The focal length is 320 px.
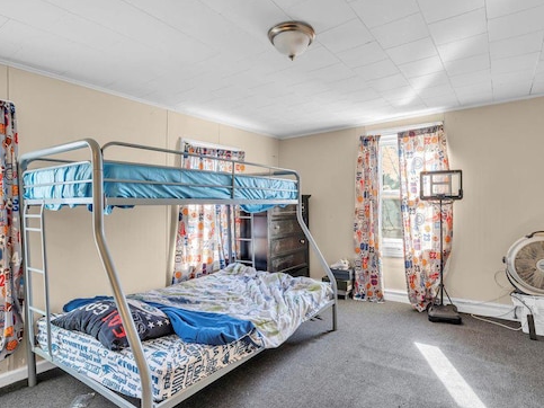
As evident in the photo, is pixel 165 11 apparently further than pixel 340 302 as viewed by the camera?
No

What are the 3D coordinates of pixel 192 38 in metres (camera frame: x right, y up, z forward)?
(-0.51, 1.08, 2.10)

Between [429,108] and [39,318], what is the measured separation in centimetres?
423

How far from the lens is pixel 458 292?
139 inches

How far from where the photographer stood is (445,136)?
351 cm

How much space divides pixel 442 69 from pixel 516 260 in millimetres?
1908

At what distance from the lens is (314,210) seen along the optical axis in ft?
15.5

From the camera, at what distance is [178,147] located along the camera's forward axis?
12.2 feet

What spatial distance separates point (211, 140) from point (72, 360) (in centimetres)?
264

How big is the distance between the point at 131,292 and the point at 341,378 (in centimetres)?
215

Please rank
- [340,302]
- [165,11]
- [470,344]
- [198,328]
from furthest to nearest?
[340,302]
[470,344]
[198,328]
[165,11]

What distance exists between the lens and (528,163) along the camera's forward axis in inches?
122

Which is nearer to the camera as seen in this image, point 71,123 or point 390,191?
point 71,123

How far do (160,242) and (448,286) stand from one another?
10.8ft

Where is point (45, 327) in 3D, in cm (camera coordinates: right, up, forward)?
(-157, -86, 244)

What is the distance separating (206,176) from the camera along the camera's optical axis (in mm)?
2313

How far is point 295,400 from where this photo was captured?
6.93ft

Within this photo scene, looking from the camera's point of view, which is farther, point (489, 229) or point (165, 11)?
point (489, 229)

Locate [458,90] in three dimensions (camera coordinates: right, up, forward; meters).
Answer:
(1.85, 1.12, 2.94)

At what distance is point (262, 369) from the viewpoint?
254 centimetres

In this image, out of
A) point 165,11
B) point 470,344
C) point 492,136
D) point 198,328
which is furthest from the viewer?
point 492,136

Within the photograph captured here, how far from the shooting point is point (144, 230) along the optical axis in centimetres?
340

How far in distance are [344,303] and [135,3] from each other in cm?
366
